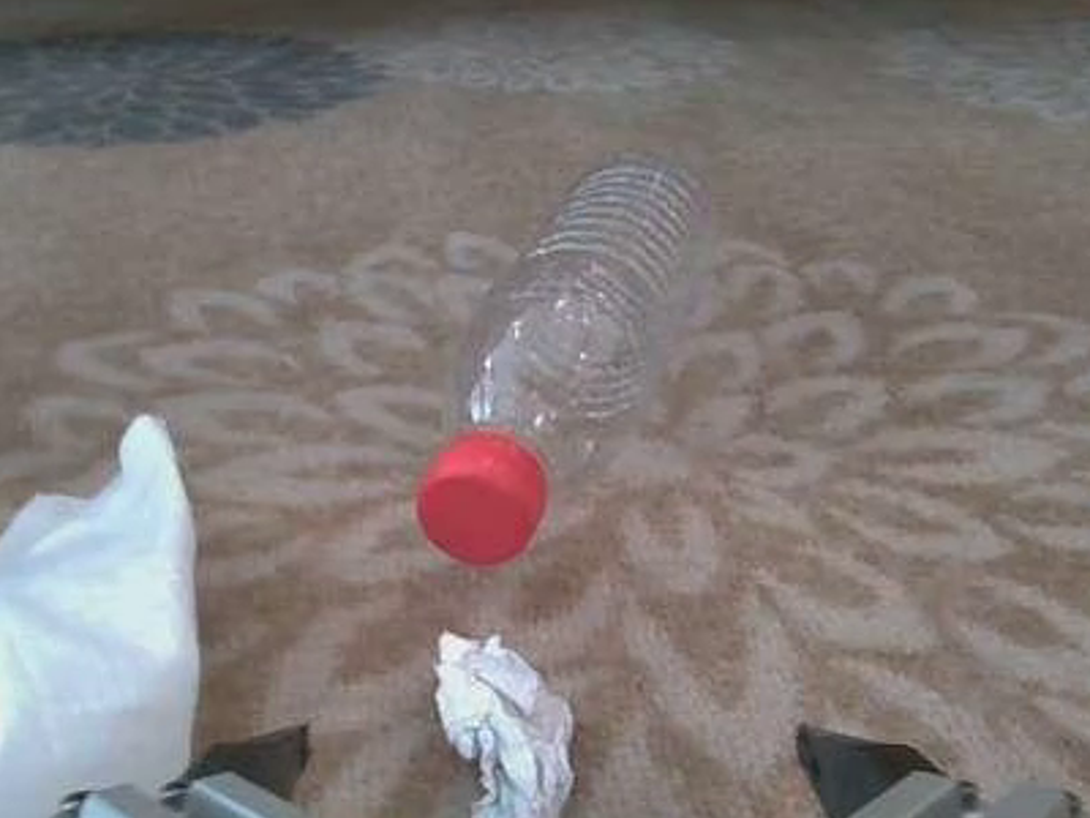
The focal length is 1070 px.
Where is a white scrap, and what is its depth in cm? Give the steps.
Position in the image: (505, 729)
Edge pixels: (448, 736), (570, 736)
Size in pixels = 570 - 448 = 122 px
Actual size ≈ 2.7 cm
Distance from the camera = focal length * actual size / size in pixels = 1070 * 2.7 / 122 = 23.7 cm
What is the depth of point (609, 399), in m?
0.310
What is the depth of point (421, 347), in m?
0.412
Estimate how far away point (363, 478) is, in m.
0.335
